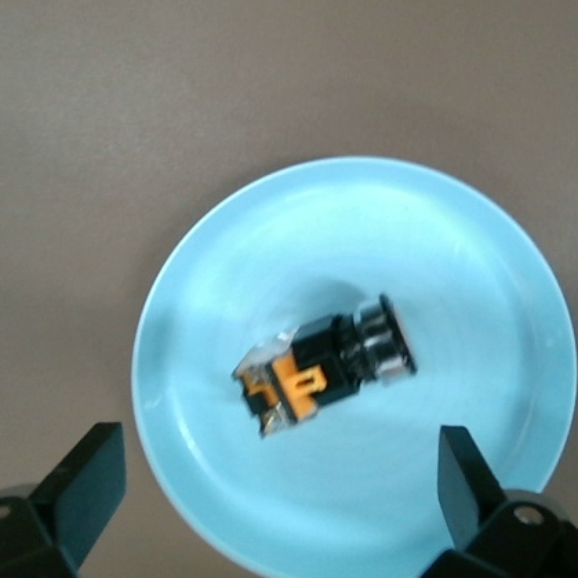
Give the two-axis move, ignoring depth, that centers the gripper on the blue plate seen at 330,495. Report lengths in cm. -> right by 1.7 / down by 5.5
Would a 4 centimetres advance of the TCP along its approach vector fall short of the blue plate seen at 330,495? Write 1 for yes and 0 for no. -> 1
